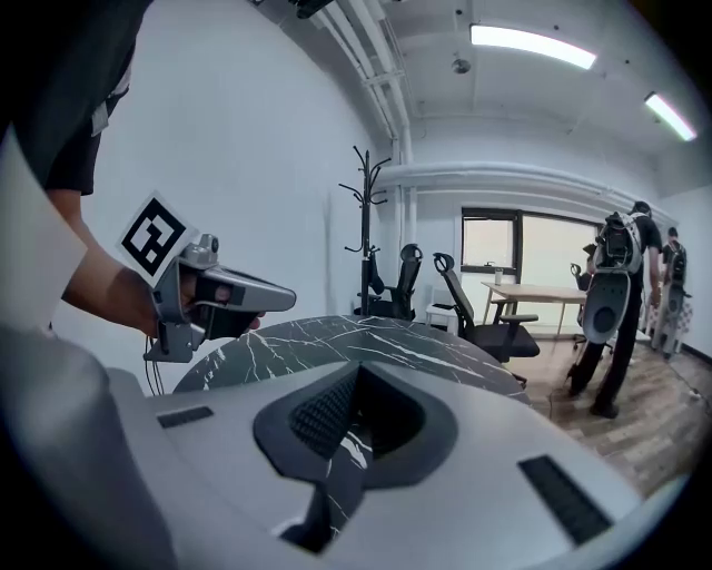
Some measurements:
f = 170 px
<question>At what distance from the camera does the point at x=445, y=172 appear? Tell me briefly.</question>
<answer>Looks like 1.56 m.</answer>
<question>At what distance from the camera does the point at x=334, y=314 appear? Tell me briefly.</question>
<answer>Looks like 1.42 m.</answer>
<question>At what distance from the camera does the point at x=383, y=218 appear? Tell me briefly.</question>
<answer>Looks like 2.32 m.</answer>
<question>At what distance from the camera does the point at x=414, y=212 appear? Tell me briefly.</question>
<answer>Looks like 2.05 m.</answer>
